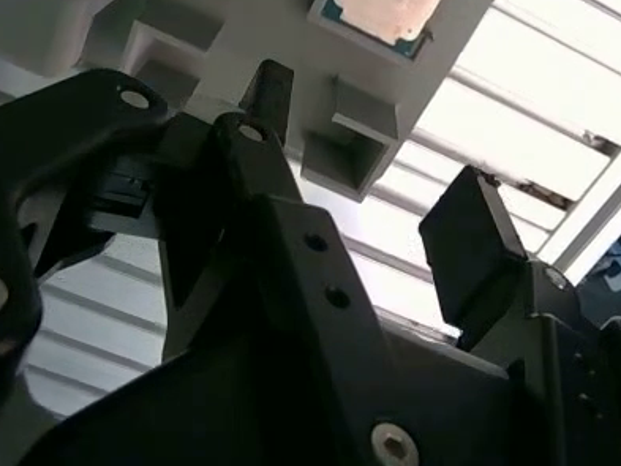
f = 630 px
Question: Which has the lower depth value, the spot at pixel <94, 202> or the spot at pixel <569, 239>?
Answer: The spot at pixel <94, 202>

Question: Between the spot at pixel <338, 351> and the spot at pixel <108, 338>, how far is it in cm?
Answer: 38.5cm

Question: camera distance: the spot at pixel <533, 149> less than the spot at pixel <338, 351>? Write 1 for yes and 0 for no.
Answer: 0

